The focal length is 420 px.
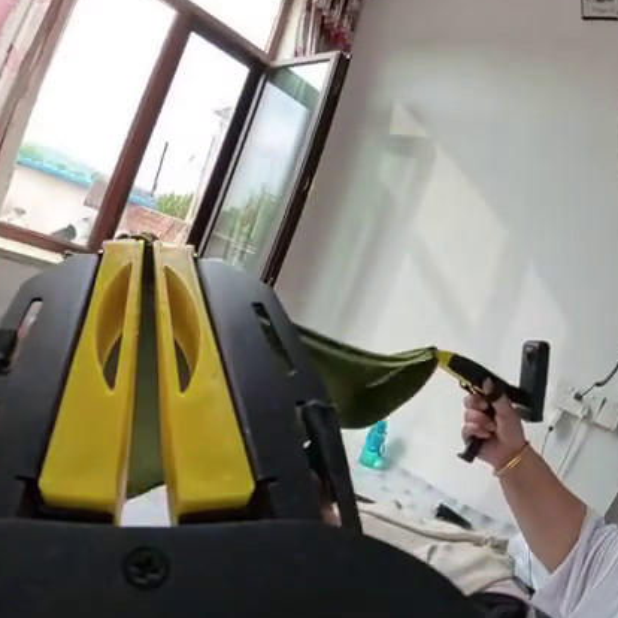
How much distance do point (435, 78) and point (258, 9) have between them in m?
1.361

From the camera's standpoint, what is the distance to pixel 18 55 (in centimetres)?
136.9

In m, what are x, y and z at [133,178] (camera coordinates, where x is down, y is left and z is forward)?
(-0.828, 1.085, 2.402)

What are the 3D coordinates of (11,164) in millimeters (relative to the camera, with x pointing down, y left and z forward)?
(-664, 1363, 1529)

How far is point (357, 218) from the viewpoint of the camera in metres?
2.718

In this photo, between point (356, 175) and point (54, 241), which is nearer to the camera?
point (54, 241)

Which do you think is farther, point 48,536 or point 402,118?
point 402,118

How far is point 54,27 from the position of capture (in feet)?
4.678

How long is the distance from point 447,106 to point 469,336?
1366mm

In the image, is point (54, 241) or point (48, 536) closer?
point (48, 536)

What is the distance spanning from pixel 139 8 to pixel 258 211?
1.518 meters

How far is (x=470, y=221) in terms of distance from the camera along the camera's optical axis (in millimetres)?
2328

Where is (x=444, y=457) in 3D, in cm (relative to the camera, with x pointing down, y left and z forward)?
(80.6, -77.6, 228.5)

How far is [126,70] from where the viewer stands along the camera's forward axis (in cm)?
208.0

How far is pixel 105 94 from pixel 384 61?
6.424 ft

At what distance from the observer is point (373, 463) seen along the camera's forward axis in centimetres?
241.9

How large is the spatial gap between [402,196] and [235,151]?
47.50 inches

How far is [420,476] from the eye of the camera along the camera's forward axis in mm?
2342

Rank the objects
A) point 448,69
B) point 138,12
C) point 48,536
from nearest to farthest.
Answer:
1. point 48,536
2. point 138,12
3. point 448,69

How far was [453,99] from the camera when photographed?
243.7 centimetres

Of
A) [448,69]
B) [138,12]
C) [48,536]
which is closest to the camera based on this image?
[48,536]

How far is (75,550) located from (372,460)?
254.2 cm

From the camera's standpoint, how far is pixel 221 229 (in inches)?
111.40
